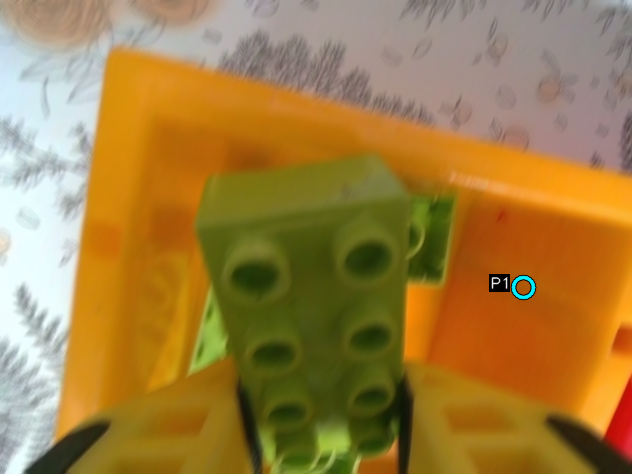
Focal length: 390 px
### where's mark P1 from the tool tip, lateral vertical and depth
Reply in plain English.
The fingertips need to go 57 millimeters right, 11 millimeters up and 24 millimeters forward.

